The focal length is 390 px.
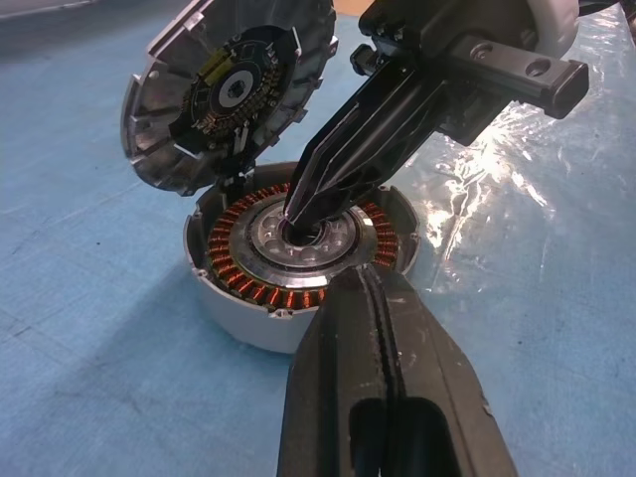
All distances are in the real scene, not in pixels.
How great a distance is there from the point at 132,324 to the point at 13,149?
189 mm

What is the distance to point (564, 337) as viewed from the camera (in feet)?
0.499

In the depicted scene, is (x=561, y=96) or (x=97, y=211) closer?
(x=561, y=96)

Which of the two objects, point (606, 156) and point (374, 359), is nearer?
point (374, 359)

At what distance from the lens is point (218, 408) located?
13.1 cm

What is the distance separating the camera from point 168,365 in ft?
0.470

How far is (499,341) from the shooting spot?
151mm

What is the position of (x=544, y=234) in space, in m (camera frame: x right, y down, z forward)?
(0.114, -0.005, 0.197)

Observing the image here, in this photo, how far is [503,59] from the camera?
0.370 ft

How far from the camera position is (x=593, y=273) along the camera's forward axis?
0.582 ft

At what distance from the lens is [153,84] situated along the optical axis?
10.4 centimetres

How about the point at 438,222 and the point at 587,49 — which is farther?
the point at 587,49

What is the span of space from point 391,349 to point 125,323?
0.127 metres

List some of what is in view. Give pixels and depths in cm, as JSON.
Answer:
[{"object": "lid", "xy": [230, 89], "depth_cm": 13.7}]

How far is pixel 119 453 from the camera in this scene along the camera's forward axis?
12.1 cm

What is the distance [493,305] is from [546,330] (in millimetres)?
21

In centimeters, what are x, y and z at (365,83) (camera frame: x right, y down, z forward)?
(1.7, -6.0, 14.7)

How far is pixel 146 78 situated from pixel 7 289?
0.428 feet
